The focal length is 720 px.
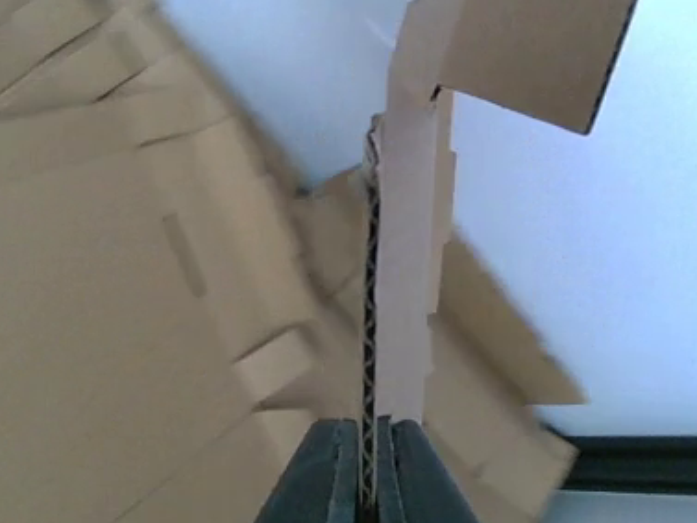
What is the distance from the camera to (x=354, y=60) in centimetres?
38.6

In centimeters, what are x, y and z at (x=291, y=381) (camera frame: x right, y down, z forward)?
(-3.3, 7.0, 43.0)

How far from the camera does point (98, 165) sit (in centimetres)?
37.6

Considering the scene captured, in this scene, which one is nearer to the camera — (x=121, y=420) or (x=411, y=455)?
(x=411, y=455)

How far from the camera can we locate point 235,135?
0.42 metres

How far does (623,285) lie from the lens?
428 mm

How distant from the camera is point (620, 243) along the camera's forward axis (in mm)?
403

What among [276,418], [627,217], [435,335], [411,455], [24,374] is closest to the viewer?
[411,455]

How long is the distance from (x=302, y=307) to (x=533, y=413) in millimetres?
218

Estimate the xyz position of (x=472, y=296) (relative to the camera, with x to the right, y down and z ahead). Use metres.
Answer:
(0.082, 0.022, 0.479)

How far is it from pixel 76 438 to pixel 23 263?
0.09m

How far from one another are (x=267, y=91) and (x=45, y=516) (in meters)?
0.26

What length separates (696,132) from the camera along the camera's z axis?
33.0 cm

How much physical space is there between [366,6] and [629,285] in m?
0.22

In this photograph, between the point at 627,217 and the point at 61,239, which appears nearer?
the point at 61,239

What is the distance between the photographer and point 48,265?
0.35 m

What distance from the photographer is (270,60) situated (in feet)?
1.35
